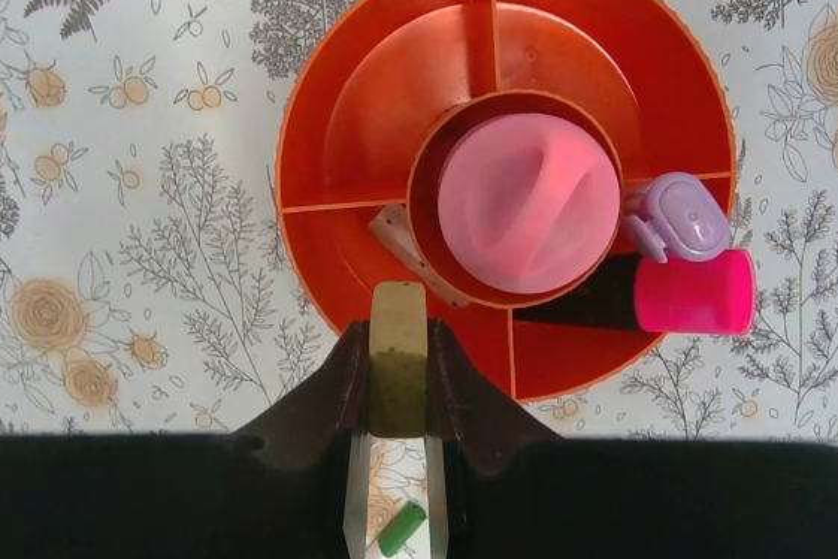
Measured across, the small pink bottle comes to 1.6 inches.
The z-distance from the camera to the small pink bottle is 4.9 inches.
The distance from the camera to the small beige block comes out to 4.7 inches.
The green marker cap appears at a camera distance of 12.6 inches.
Between the pink highlighter and the lilac stick, the object deeper in the scene is the pink highlighter.
The actual distance between the small beige block at column 398, row 356 and the round orange bowl at column 377, row 72 is close to 6.4 inches.
